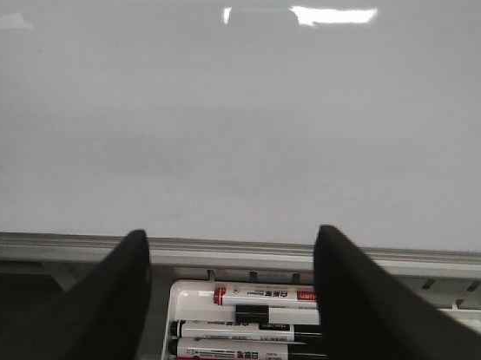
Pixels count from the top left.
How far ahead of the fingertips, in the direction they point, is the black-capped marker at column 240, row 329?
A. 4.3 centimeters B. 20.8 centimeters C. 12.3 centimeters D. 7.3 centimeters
B
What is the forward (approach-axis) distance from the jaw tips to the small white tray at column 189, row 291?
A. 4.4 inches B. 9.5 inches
B
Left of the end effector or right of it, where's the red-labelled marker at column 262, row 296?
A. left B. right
B
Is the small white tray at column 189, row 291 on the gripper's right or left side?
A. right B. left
B
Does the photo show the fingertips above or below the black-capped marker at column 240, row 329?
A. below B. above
B
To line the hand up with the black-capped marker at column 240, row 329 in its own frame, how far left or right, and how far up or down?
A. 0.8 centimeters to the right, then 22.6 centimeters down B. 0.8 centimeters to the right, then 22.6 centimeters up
A
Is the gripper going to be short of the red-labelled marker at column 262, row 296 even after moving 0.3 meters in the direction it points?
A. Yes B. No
B
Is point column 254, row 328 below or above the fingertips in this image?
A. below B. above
A
